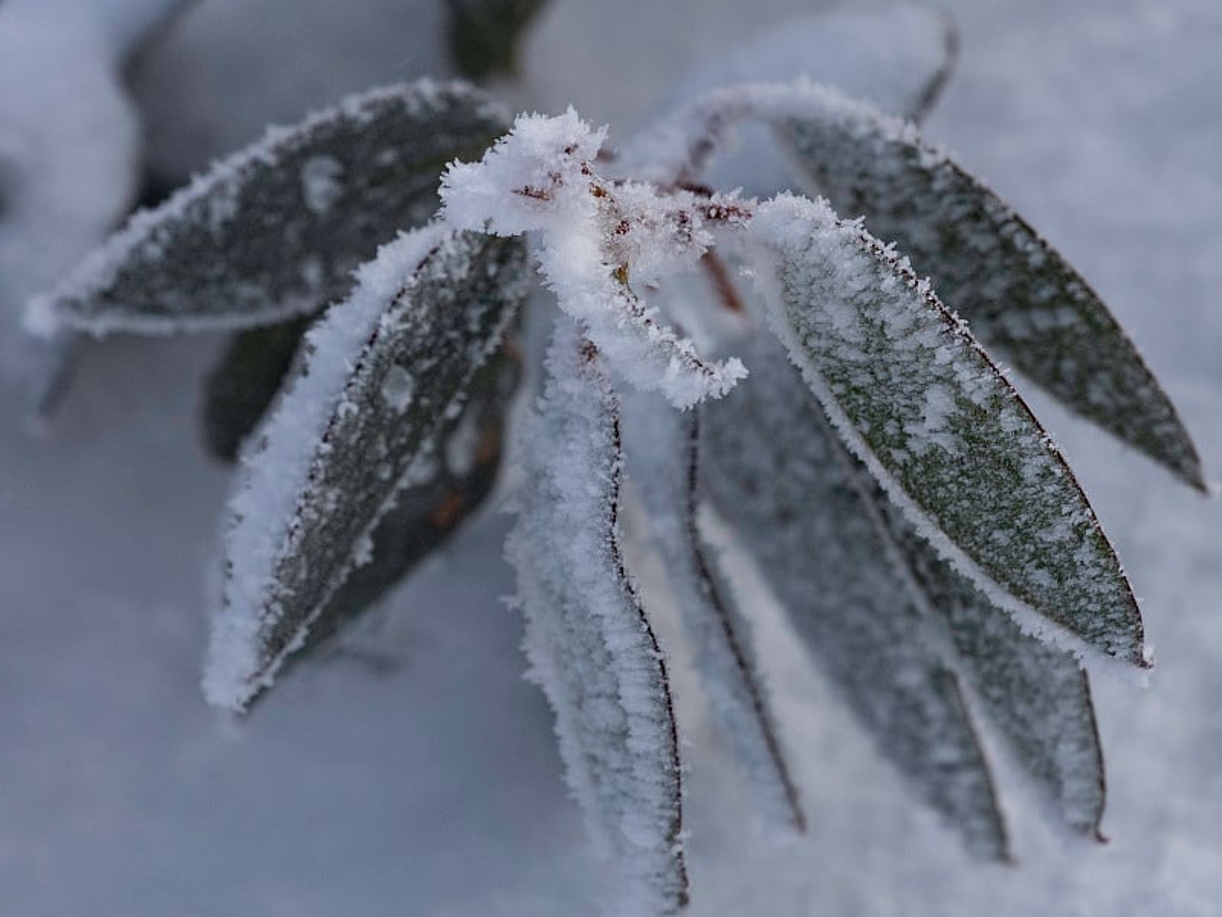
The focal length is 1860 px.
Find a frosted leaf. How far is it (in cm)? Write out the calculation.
Location: (843, 592)
Edges: (738, 349), (995, 858)
Span in the image = √((995 − 738)² + (858 − 349)²) = 570 px
Actual span ≈ 9.0 cm
Depth = focal length × actual span ÷ span in the image = 1860 × 9.0 ÷ 570 = 29.4 cm
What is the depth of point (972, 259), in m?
0.27
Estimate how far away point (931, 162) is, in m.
0.27
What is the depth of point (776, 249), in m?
0.23
